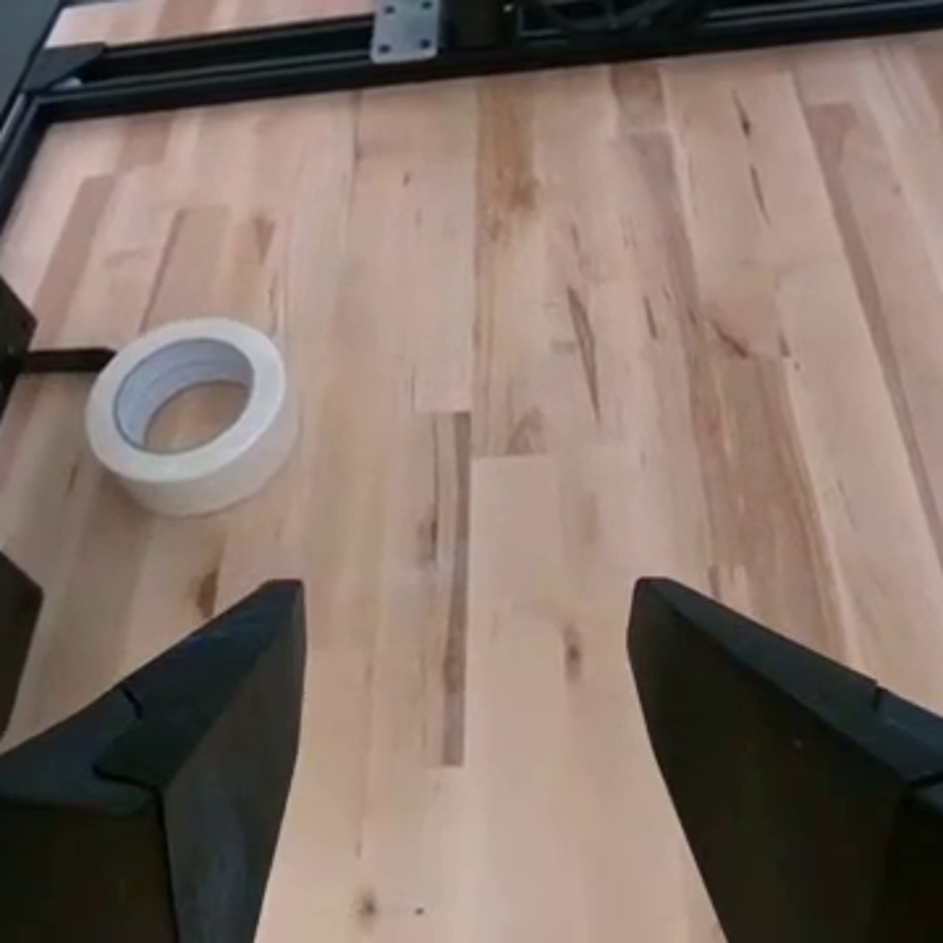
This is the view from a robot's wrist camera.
Would you be wrong to say the white tape roll is in neither the centre nor the left of the picture? Format: JSON
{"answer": "yes"}
Which half of the photo would a careless crop have to discard to lose the white tape roll, left or right? Format: JSON
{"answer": "left"}
